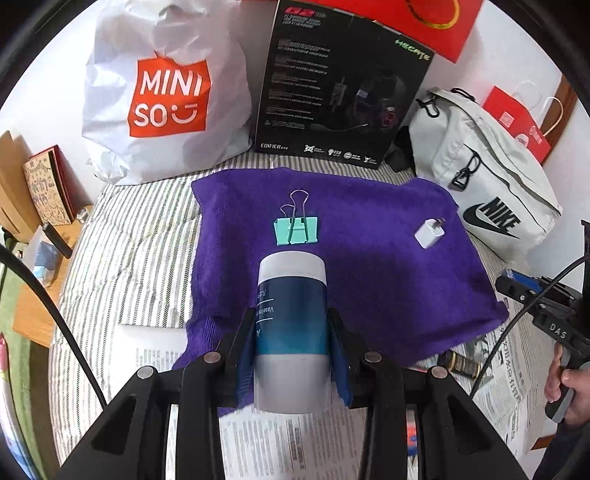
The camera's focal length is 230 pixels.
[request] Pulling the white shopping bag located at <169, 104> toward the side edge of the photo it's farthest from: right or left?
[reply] right
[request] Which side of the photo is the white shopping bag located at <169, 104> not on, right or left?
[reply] right
